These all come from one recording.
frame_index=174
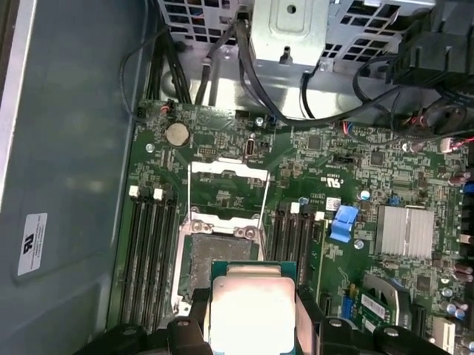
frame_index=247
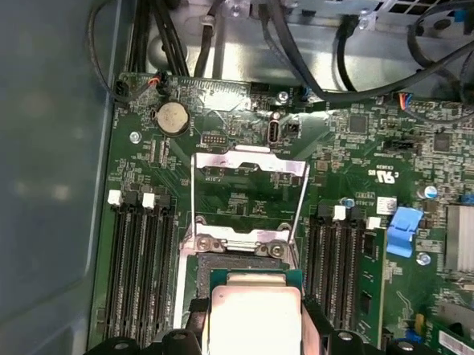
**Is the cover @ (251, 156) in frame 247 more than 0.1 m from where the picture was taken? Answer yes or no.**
yes

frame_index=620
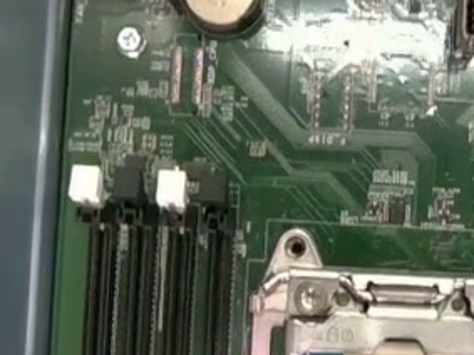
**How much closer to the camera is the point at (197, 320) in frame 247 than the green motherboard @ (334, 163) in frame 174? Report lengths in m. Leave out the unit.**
0.140

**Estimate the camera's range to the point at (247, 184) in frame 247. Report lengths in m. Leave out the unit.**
0.208

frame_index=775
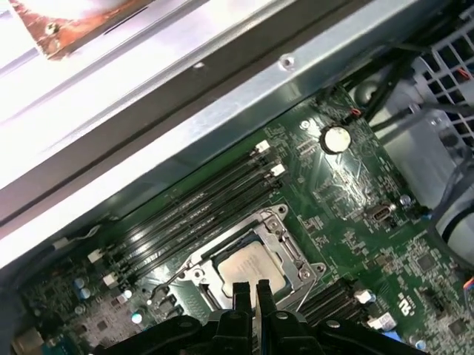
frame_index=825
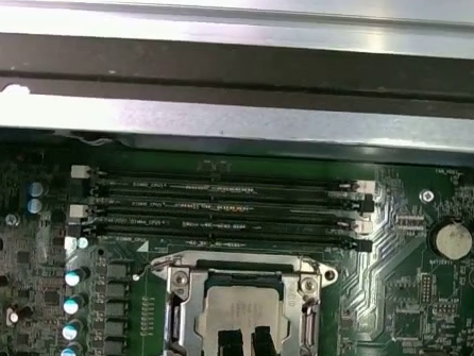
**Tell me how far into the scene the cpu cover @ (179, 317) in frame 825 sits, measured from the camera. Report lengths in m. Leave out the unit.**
0.224

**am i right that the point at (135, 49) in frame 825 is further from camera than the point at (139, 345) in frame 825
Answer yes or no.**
no

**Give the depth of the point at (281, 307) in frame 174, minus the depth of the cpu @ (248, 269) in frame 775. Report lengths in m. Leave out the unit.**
-0.075

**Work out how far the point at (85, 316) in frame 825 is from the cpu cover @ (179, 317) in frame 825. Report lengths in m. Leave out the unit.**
0.052

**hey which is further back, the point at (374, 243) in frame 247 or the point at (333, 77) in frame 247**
point at (333, 77) in frame 247

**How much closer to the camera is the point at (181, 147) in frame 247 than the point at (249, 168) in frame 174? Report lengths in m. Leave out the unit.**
0.053

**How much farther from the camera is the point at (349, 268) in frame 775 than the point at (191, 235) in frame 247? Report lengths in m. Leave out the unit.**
0.031

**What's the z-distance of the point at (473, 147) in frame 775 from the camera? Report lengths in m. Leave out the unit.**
0.238

